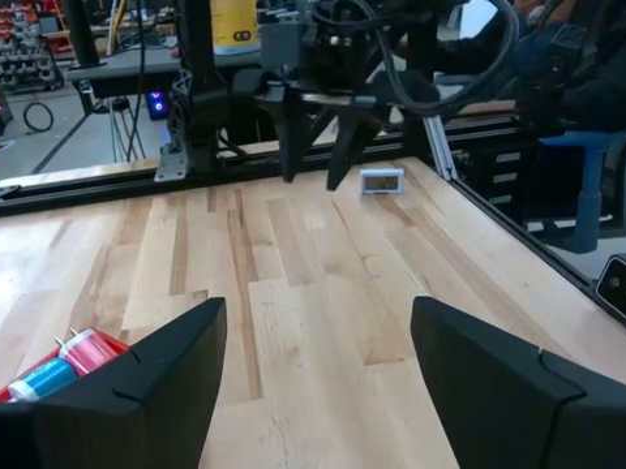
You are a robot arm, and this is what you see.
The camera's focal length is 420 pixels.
The spot at (x=43, y=18) is more remote from the camera than the spot at (x=569, y=194) by 3419 mm.
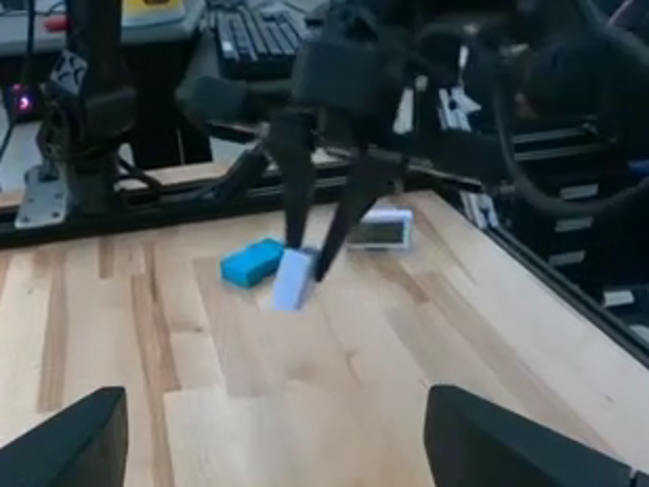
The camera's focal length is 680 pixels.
The spot at (x=234, y=200) is more remote from the camera than the spot at (x=257, y=120) by 297 mm.
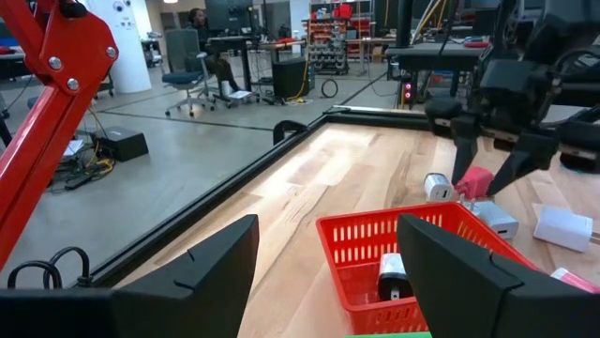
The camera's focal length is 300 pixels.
The spot at (x=442, y=210) is more remote from the camera than the spot at (x=232, y=237) by 233 mm.
